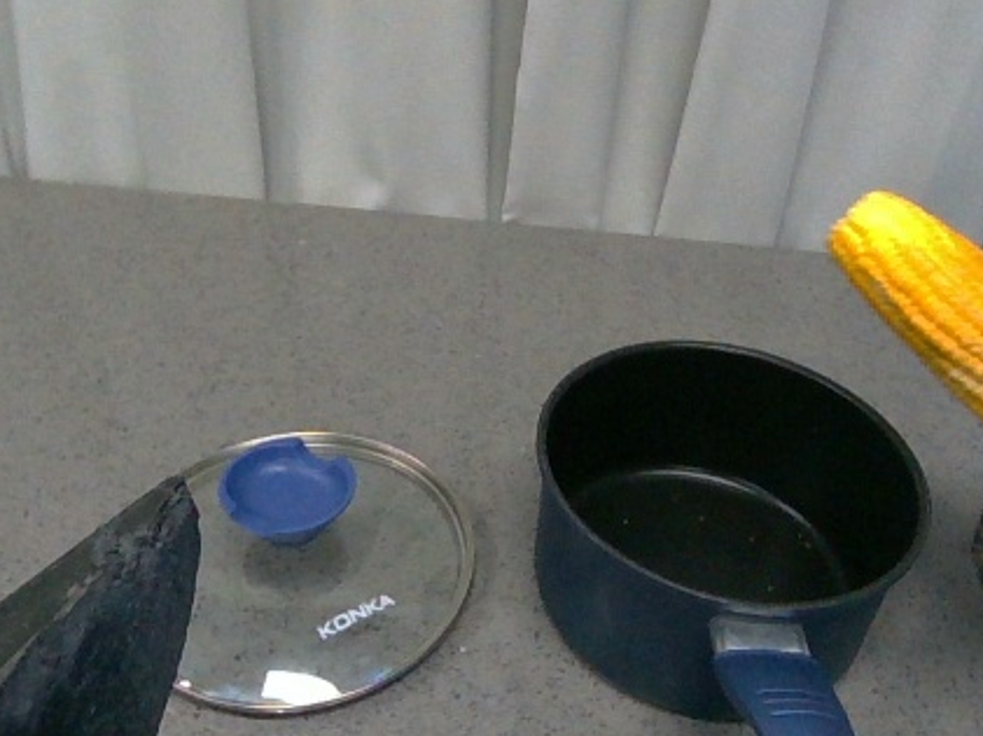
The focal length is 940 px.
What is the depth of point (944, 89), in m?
0.668
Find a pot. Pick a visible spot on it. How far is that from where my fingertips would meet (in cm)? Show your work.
Where the fingertips would meet: at (588, 511), depth ~ 10.2 cm
Pot: at (736, 512), depth ~ 48.2 cm
Ahead = object depth - fingertip depth = 48.2 - 10.2 = 38.0 cm
Right of the fingertips ~ 11.5 cm
Down from the fingertips ~ 7.0 cm
Distance = sqrt(ahead**2 + right**2 + down**2) = sqrt(38.0**2 + 11.5**2 + 7.0**2) = 40.3 cm
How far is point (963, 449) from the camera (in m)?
0.551
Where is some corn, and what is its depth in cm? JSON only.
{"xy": [949, 297], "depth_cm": 34.3}
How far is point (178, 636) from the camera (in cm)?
9.3
